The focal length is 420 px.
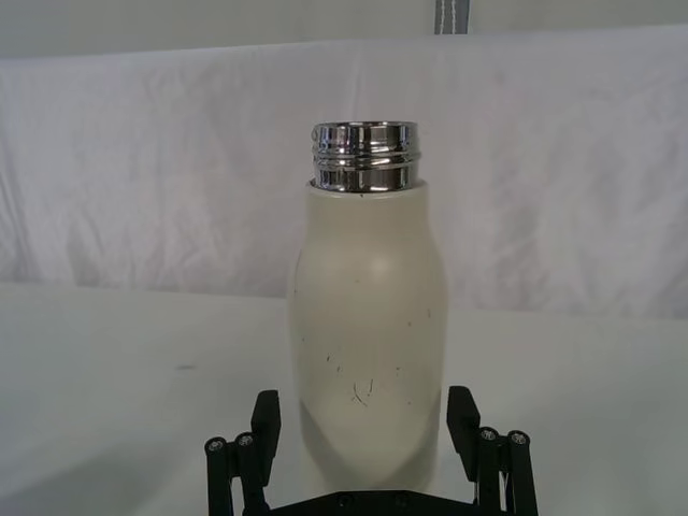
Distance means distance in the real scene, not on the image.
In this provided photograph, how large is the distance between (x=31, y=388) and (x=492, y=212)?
0.522 metres

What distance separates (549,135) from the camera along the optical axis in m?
0.487

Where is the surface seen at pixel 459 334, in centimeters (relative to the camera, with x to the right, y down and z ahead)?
(11.8, 7.5, 44.9)

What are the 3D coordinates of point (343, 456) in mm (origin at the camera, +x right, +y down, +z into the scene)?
(-2, 79, 173)

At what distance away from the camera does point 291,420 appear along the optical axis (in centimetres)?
33.3

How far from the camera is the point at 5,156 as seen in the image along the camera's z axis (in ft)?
2.045

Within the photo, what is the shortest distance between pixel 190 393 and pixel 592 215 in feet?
1.596

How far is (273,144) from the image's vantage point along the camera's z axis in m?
0.542

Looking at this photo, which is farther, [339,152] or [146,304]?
[146,304]

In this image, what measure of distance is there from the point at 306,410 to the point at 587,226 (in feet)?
1.544

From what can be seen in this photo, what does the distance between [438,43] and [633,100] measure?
22.5 cm

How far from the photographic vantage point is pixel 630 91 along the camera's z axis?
0.462 meters

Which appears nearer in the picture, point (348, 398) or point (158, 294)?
point (348, 398)

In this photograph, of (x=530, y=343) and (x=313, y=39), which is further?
(x=313, y=39)

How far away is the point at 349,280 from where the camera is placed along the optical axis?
0.145 metres

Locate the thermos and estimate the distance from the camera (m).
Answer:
(368,344), 0.149 m

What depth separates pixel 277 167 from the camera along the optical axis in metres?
0.552

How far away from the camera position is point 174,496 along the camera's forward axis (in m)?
0.270
